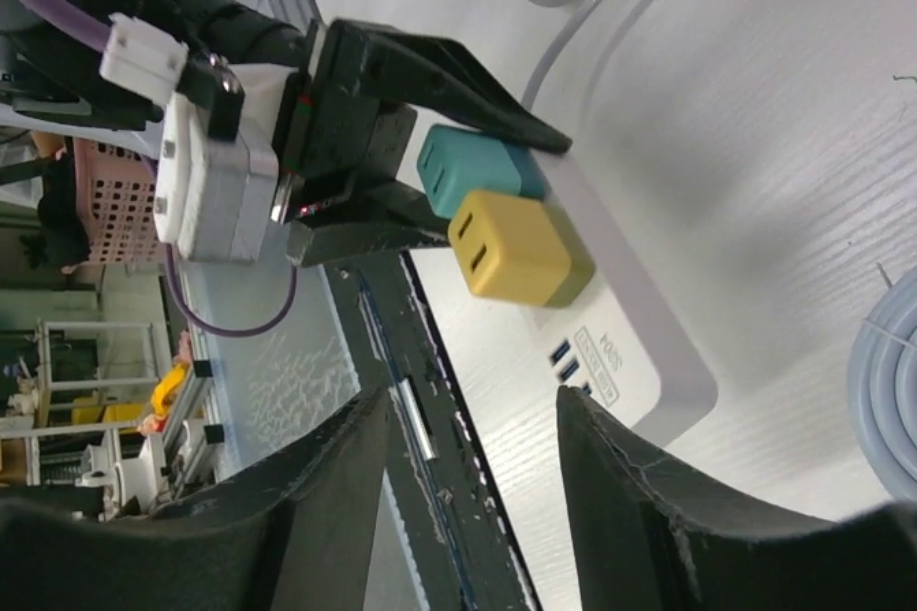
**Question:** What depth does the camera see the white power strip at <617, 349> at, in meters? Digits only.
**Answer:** 0.215

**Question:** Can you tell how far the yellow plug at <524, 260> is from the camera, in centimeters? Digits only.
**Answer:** 21.5

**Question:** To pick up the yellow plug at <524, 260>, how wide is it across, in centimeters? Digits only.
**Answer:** 5.8

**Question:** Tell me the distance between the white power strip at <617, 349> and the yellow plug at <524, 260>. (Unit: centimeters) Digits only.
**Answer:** 4.7

